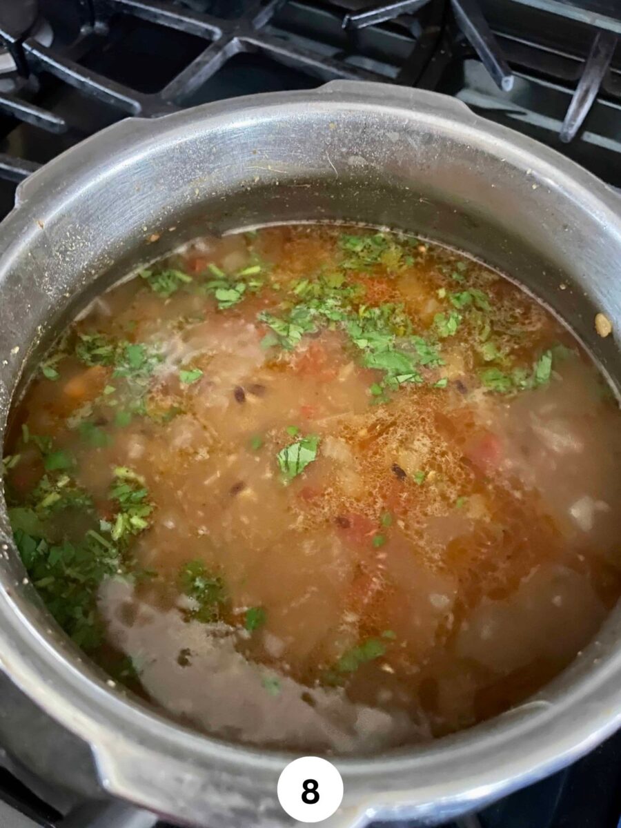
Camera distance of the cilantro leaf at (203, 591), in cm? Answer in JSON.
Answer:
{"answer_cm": 38.0}
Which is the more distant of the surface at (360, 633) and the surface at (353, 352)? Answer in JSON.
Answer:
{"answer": "surface at (353, 352)"}
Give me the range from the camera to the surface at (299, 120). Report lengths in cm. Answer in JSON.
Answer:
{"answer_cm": 41.0}
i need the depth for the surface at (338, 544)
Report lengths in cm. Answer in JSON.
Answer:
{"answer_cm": 38.9}
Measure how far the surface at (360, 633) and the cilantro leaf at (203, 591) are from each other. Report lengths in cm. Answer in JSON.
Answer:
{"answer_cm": 5.2}
